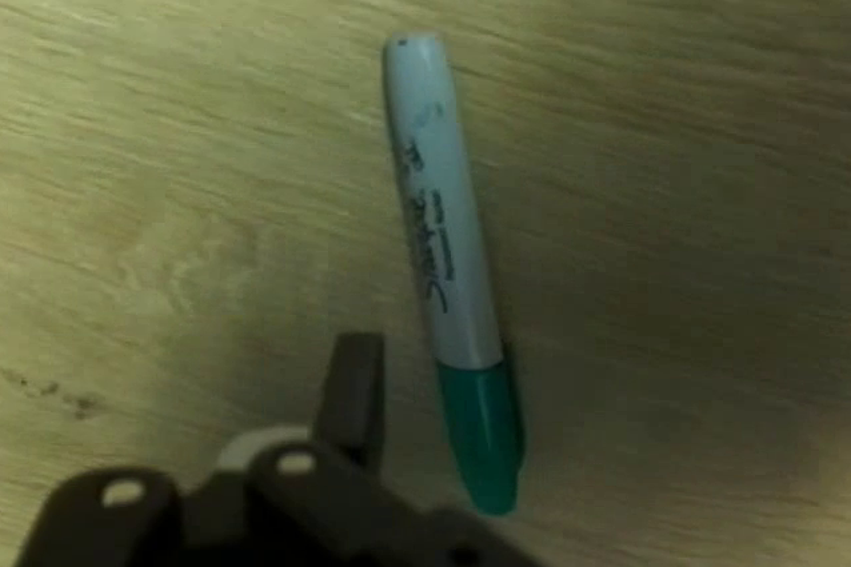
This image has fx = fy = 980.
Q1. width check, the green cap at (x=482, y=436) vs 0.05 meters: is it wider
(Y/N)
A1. N.

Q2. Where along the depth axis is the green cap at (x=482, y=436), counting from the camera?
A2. 270 millimeters, roughly.

